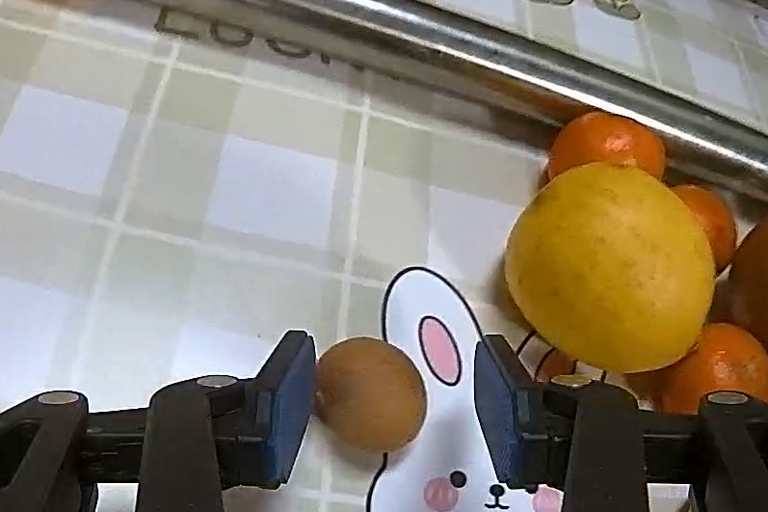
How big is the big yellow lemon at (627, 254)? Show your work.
Physical span ≈ 5.3 cm
Edge pixels: (553, 345), (675, 196)
Apparent span = √((675 - 553)² + (345 - 196)²) = 193 px
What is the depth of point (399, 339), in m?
0.20
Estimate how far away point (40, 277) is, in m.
0.17
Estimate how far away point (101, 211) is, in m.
0.19
